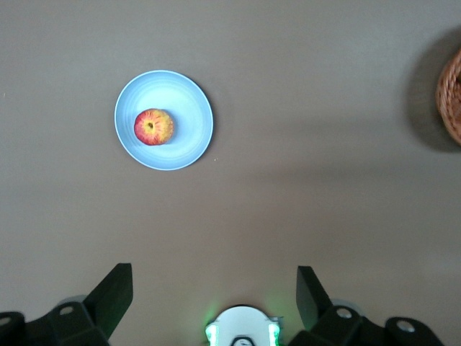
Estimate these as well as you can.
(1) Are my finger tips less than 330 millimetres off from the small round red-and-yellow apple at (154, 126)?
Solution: no
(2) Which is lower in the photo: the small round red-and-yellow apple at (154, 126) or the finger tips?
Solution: the finger tips
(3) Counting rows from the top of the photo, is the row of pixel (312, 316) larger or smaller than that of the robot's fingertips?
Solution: larger
